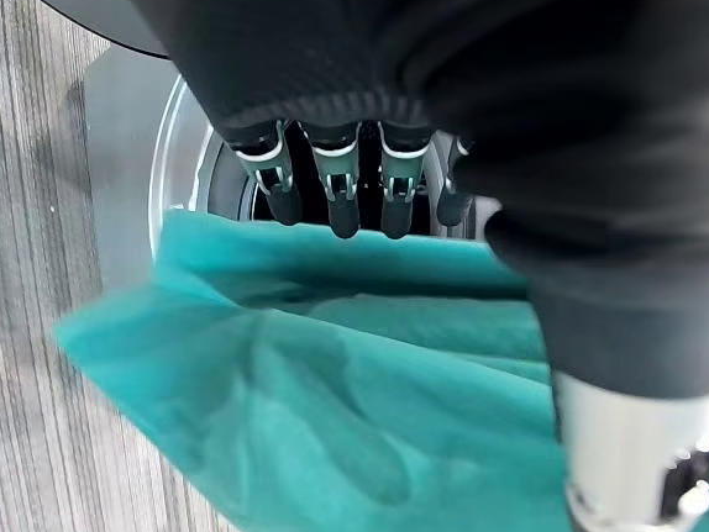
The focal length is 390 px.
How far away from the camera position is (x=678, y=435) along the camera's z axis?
0.198 ft

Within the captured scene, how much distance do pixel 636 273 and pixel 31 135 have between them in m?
0.683

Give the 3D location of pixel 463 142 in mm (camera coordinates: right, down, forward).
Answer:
(19, -22, 68)

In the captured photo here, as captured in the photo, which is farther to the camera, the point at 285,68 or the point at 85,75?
the point at 85,75

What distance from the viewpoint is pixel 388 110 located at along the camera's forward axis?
0.076m

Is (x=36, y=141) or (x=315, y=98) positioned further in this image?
(x=36, y=141)

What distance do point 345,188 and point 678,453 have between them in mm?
134

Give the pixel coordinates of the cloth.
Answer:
(344, 383)

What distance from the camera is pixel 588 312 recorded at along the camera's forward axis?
0.192 ft

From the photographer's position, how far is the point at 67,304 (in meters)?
0.564

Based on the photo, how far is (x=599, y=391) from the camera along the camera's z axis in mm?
64

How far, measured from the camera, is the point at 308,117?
0.084 m

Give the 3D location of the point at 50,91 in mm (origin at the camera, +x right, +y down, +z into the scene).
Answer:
(-401, -230, 545)

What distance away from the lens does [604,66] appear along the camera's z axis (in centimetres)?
4.4

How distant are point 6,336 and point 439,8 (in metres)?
0.661

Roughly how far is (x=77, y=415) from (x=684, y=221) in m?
0.720

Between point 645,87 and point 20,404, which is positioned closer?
point 645,87

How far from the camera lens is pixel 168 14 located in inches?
2.51
